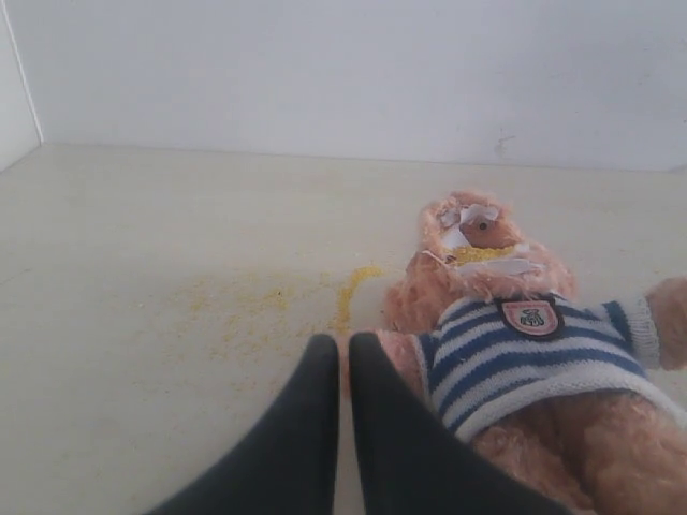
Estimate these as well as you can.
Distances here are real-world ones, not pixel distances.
Straight-line distance, point (38,176) to point (111,278): 25cm.
The depth of point (111,278) is 45cm.
Looking through the camera, the teddy bear at (515,343) is about 27cm away.
Point (242,424) appears at a camera distance of 32cm.
Judging by eye, point (558,45) is 55cm from the camera.
